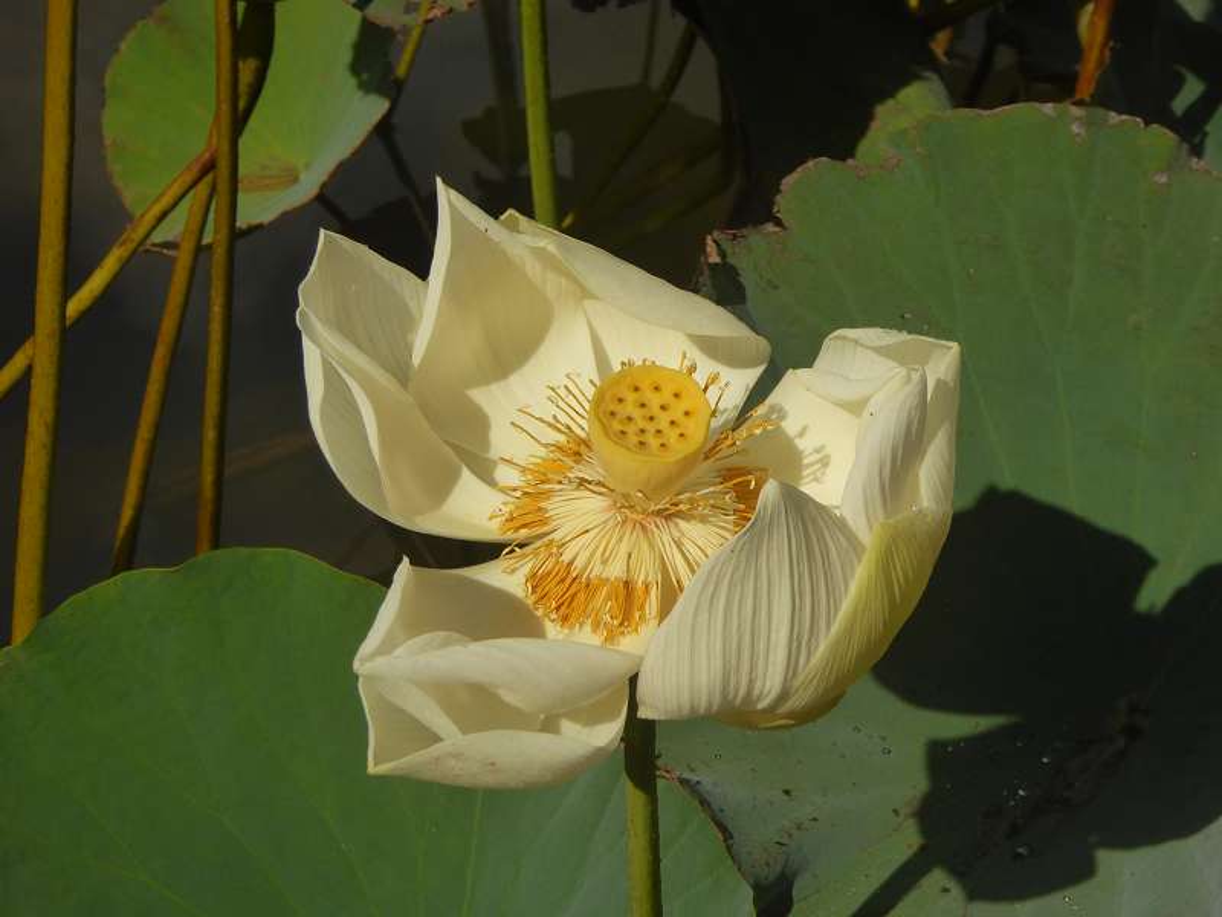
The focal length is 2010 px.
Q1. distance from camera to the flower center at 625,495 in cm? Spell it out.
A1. sixty centimetres

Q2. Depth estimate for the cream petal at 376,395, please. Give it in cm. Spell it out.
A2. fifty-nine centimetres

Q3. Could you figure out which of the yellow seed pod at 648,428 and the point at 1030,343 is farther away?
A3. the point at 1030,343

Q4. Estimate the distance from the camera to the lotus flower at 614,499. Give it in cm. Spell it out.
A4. sixty centimetres

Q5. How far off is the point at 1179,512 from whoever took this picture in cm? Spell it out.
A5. sixty-five centimetres

